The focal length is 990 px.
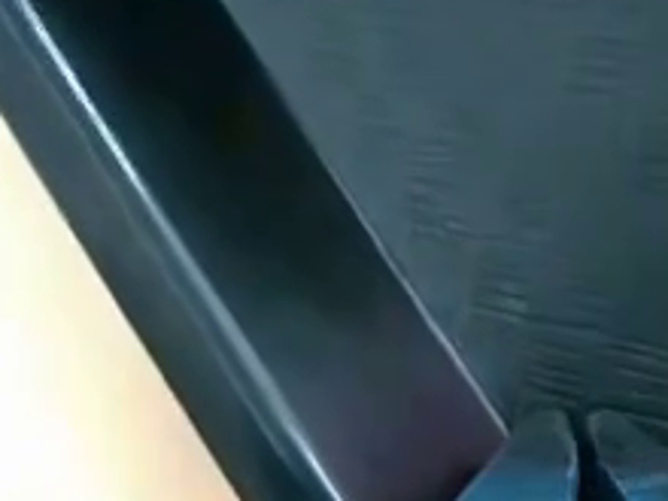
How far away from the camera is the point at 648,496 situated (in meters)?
0.08

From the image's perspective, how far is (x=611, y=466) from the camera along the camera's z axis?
8.5 centimetres

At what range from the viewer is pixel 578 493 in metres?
0.09

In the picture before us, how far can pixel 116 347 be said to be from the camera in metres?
0.14
